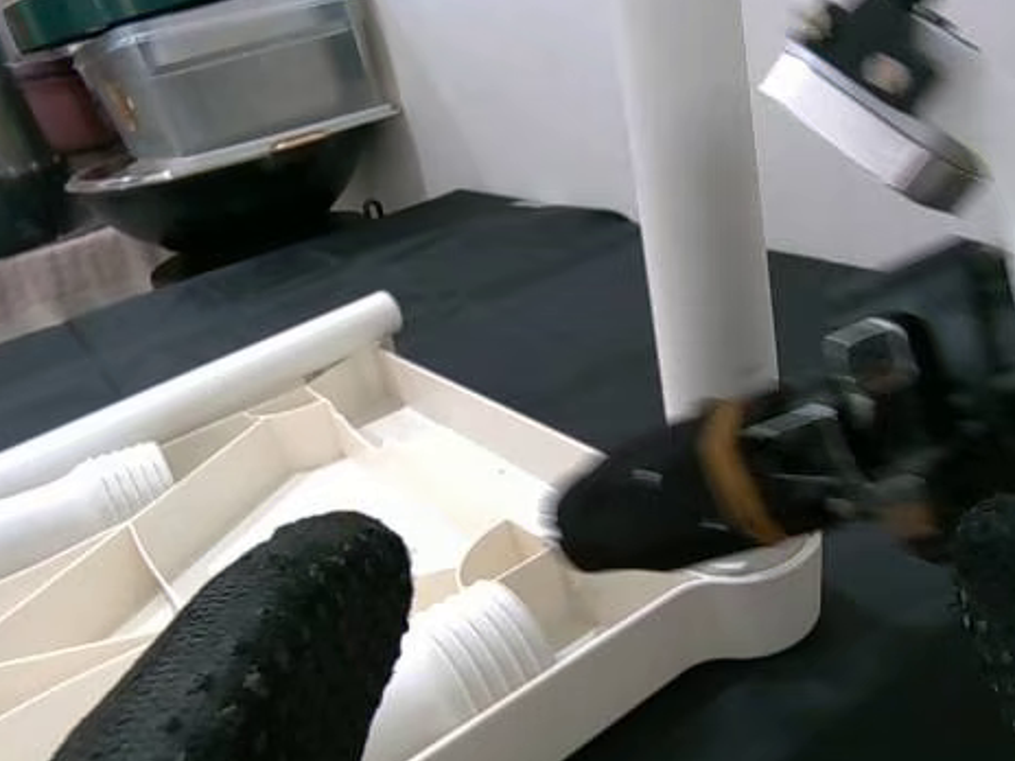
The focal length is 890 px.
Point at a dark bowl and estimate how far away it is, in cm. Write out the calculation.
Position in the image: (263, 202)
Endpoints: (101, 218), (346, 184)
Apparent span = √((346 - 101)² + (218 - 184)²) = 247 px
Physical span ≈ 24.7 cm
Depth = focal length · physical span / apparent span = 890 · 24.7 / 247 = 89.0 cm
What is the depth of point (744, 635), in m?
0.27
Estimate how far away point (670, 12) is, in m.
0.20
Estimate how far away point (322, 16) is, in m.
0.89
